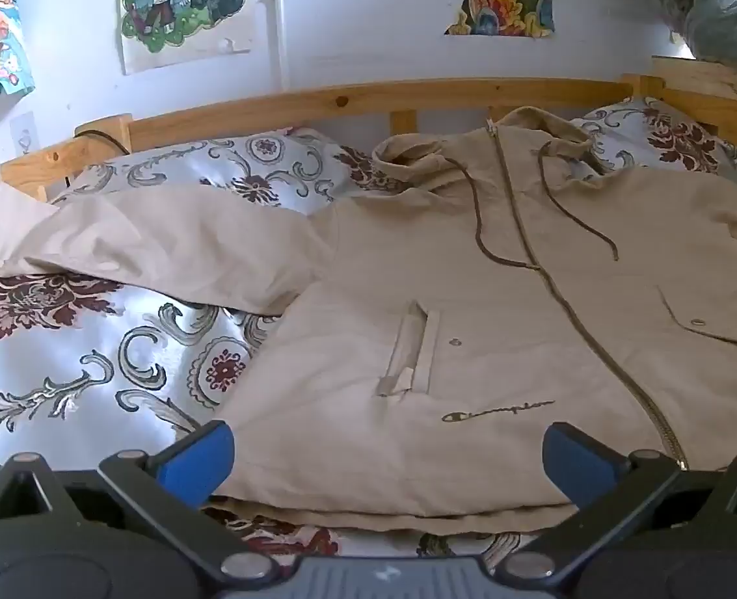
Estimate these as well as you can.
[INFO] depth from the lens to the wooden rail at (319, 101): 78 centimeters
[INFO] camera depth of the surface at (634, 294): 45 centimeters
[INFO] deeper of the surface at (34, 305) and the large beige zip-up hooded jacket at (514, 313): the large beige zip-up hooded jacket at (514, 313)
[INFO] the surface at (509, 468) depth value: 27 centimeters
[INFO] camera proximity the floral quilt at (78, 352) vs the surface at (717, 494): the surface at (717, 494)
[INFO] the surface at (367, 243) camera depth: 60 centimeters
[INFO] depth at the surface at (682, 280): 45 centimeters
